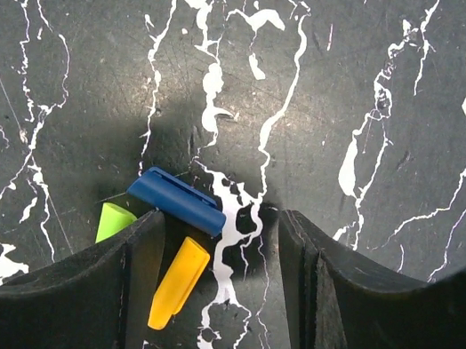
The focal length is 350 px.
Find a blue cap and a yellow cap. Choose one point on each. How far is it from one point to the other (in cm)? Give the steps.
Blue cap: pixel (156, 187), depth ~ 14.4 cm
Yellow cap: pixel (188, 265), depth ~ 15.0 cm
Difference across the image ~ 3.6 cm
Depth difference = 15.0 - 14.4 = 0.6 cm
Total distance = sqrt(difference across the image**2 + depth difference**2) = sqrt(3.6**2 + 0.6**2) = 3.6 cm
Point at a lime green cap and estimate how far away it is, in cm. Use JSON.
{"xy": [116, 218], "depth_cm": 14.0}
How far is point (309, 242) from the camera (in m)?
0.102
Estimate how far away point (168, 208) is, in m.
0.147
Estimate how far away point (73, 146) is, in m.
0.142
